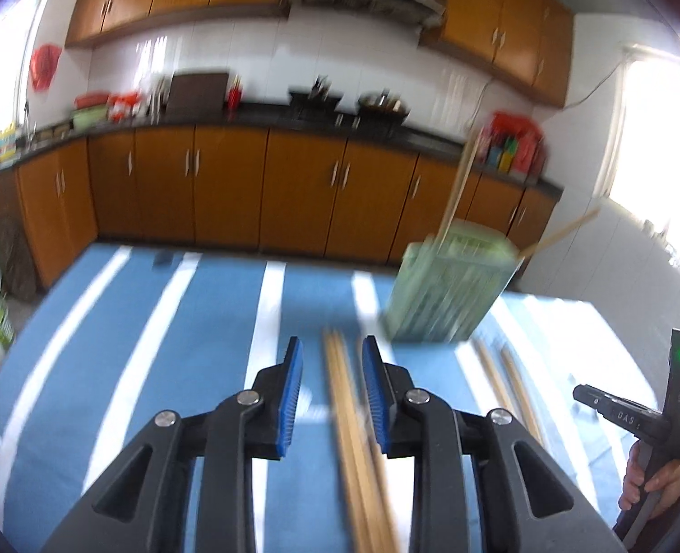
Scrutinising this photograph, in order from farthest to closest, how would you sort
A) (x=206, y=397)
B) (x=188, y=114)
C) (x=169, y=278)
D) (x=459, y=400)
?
1. (x=188, y=114)
2. (x=169, y=278)
3. (x=459, y=400)
4. (x=206, y=397)

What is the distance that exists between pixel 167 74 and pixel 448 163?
6.583 ft

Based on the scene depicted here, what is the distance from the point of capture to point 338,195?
142.8cm

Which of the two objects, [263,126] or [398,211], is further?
[398,211]

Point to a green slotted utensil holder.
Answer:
(447, 286)

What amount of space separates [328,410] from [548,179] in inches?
89.92

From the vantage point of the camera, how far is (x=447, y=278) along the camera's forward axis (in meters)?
0.278

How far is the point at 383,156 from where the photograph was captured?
132.2 cm

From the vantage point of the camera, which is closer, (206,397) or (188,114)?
(206,397)

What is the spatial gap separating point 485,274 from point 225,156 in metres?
1.343

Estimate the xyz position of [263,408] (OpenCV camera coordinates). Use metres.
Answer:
(-0.023, 0.040, 0.074)

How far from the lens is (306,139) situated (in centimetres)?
123.4

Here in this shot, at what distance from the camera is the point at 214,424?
6.2cm

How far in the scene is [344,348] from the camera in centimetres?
32.2

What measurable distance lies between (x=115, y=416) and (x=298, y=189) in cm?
134.4

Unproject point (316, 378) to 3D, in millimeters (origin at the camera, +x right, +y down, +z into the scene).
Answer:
(-25, 108, 280)

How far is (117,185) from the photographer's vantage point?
1184mm

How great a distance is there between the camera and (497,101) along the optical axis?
1.625 m
